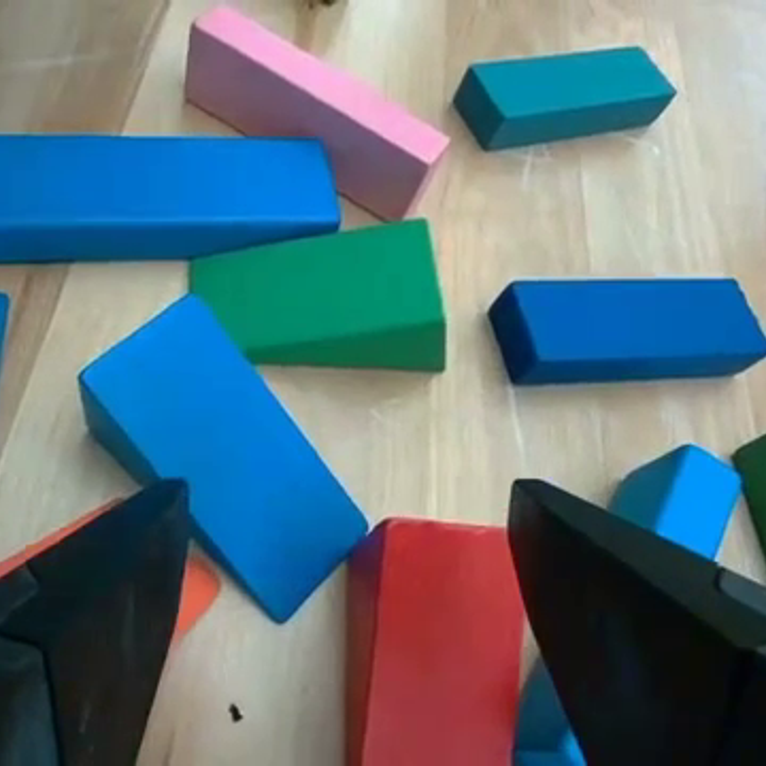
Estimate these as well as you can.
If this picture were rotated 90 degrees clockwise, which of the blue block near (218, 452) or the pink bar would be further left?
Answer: The blue block
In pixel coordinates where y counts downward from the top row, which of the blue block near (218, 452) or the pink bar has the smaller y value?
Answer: The pink bar
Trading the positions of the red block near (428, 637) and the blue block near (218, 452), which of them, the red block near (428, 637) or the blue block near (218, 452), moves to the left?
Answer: The red block
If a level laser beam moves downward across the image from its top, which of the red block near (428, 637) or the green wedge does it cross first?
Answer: The green wedge
